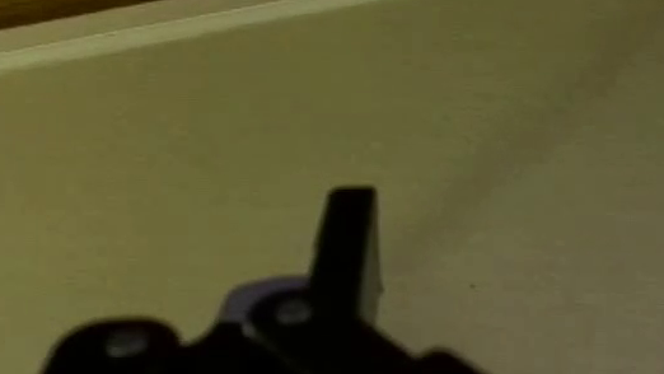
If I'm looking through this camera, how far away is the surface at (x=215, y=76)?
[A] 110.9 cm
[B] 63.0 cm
A
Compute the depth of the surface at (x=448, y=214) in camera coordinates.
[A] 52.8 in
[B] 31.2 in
B
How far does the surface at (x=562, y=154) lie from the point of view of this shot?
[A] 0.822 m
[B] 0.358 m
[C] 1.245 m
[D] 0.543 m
A
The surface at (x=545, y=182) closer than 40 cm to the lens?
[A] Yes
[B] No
B
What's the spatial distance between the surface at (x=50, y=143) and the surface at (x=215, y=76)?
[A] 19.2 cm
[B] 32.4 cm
A
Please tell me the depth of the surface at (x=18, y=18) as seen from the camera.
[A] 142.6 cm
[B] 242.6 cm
A
